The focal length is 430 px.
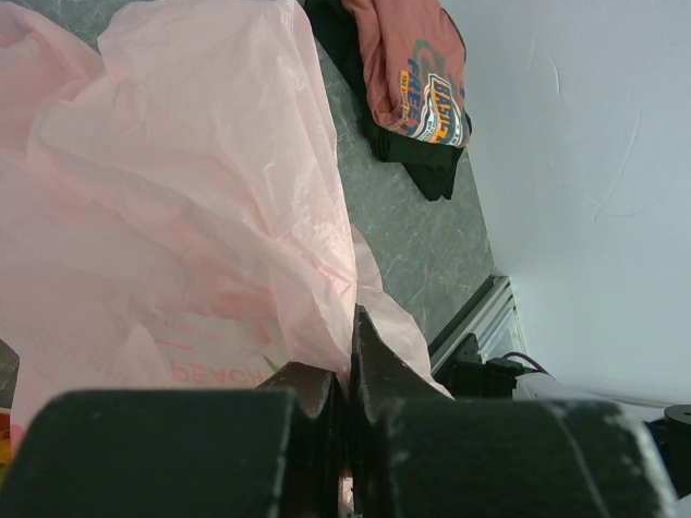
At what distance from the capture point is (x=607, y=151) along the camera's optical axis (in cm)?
70.3

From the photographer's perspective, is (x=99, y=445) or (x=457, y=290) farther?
(x=457, y=290)

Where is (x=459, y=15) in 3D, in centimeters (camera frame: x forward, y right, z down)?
(75.9, 20.5, -43.7)

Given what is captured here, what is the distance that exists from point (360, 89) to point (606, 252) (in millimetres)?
545

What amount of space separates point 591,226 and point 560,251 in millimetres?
74

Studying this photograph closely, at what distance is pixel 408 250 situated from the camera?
644 millimetres

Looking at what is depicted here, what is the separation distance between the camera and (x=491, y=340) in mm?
837

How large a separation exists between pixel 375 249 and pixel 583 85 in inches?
17.88

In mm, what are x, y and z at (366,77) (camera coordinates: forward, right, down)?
(529, 26, -225)

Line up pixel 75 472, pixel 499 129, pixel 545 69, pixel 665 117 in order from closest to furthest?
pixel 75 472 < pixel 665 117 < pixel 545 69 < pixel 499 129

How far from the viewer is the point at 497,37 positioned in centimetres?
73.7

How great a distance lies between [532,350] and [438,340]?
1.195ft

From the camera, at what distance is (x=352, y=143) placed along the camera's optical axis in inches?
22.10

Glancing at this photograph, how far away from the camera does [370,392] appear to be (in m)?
0.08

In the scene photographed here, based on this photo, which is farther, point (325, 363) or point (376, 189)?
point (376, 189)

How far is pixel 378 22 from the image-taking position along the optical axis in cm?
53.0

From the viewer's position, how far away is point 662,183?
67.5 centimetres
